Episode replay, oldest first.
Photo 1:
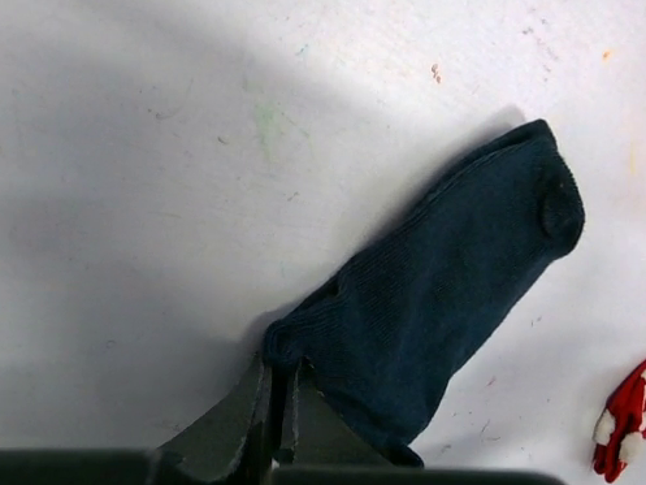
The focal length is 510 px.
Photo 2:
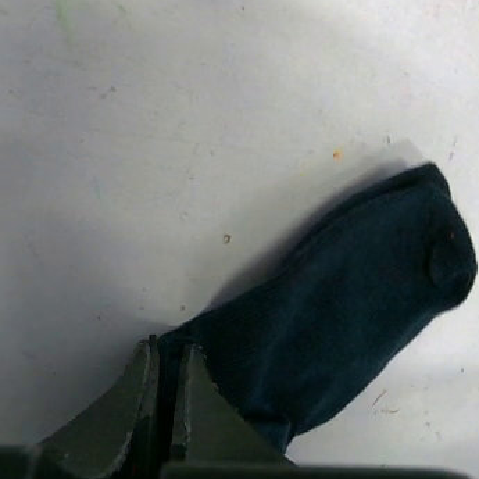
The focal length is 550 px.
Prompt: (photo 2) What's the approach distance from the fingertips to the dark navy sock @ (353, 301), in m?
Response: 0.028

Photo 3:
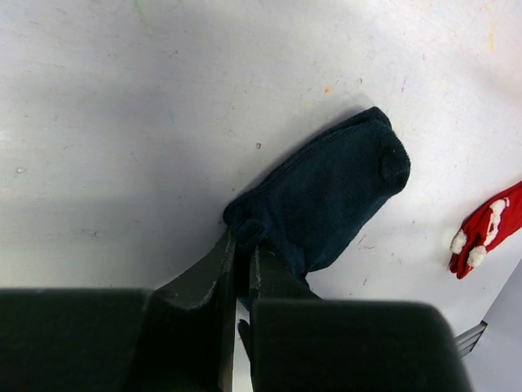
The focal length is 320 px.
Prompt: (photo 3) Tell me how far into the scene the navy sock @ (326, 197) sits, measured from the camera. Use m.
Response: 0.165

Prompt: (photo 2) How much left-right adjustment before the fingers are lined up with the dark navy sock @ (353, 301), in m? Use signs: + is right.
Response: 0.056

